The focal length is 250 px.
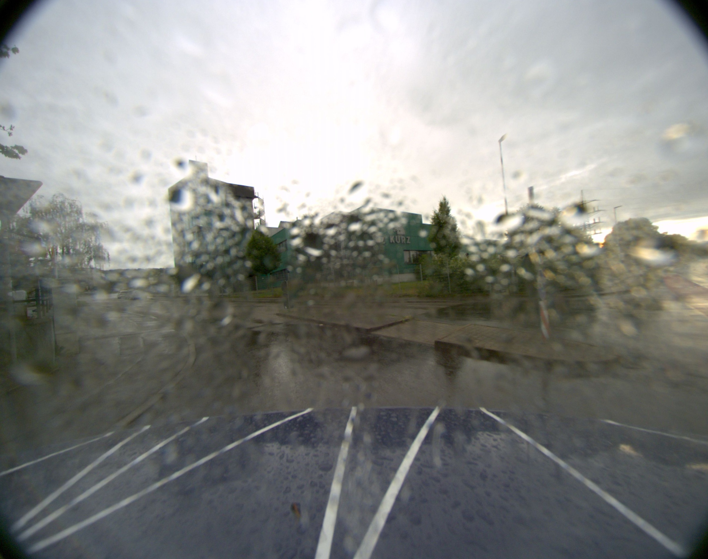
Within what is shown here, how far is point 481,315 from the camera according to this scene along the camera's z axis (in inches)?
658

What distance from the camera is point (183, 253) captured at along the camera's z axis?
4708 centimetres

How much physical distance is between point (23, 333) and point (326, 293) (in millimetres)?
16050

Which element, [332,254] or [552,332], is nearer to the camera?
[552,332]

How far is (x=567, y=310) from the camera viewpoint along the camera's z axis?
18.1 meters

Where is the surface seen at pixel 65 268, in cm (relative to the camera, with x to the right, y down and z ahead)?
(-3627, -178, 3117)

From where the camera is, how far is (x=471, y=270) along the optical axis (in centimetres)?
1671

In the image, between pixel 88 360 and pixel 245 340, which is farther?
pixel 245 340

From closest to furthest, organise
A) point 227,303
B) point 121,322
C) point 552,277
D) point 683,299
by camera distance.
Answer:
point 121,322 < point 683,299 < point 552,277 < point 227,303

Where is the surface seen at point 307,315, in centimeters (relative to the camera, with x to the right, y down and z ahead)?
(-205, 144, 1067)

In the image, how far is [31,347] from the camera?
4.13 metres

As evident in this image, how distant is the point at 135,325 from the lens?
393 inches

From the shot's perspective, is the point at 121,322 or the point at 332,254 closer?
the point at 121,322

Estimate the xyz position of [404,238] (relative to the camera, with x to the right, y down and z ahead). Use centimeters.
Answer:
(529, -474, 2672)

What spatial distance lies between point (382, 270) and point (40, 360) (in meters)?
23.9

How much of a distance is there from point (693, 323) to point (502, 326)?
889cm

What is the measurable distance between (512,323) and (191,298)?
3583 cm

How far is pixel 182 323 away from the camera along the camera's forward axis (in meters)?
11.0

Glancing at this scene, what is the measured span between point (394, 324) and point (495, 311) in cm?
1290

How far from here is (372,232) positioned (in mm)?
19432

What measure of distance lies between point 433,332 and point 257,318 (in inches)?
314

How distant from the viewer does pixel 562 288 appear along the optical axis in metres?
18.5

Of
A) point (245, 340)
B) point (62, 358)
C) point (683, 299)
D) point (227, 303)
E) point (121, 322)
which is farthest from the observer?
point (227, 303)
